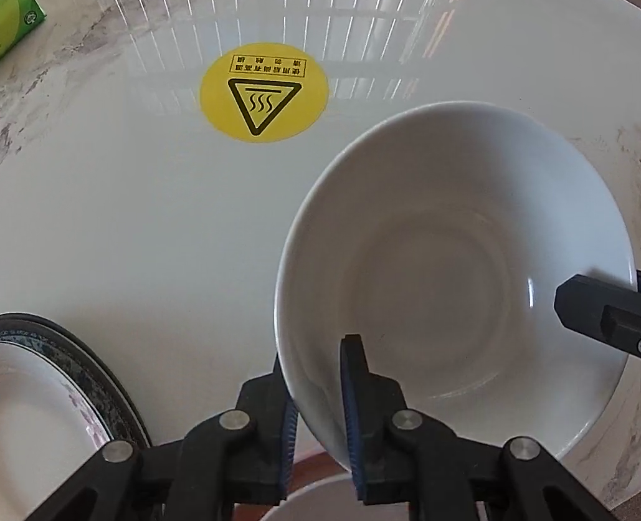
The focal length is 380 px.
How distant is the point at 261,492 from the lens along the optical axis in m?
0.067

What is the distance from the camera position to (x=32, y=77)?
0.826 ft

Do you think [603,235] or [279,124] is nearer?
[603,235]

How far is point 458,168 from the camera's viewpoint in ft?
0.394

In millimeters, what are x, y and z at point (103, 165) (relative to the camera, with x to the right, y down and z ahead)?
(-159, -68, 241)

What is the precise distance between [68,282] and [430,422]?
0.808ft

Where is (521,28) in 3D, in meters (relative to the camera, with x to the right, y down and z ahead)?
(0.220, -0.249, 0.317)

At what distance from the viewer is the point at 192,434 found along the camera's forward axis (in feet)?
0.241

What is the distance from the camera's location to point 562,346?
0.121 metres

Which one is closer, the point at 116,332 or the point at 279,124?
the point at 116,332

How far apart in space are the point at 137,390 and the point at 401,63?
31.5 centimetres

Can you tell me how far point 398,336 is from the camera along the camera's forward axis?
14.7cm

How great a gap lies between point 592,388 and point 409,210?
0.093 m

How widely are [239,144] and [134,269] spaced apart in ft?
0.364

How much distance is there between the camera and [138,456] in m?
0.066

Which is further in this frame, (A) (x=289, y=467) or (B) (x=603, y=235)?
(B) (x=603, y=235)

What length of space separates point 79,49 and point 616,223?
1.321 feet

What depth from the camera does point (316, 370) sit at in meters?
0.101

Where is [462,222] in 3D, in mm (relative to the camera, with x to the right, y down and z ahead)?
(54, -14, 138)

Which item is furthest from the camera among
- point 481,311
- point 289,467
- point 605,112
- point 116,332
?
point 605,112

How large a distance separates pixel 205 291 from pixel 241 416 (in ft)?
0.532

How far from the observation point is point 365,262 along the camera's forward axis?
0.453ft

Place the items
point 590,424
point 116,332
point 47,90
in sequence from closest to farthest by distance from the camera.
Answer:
1. point 590,424
2. point 116,332
3. point 47,90
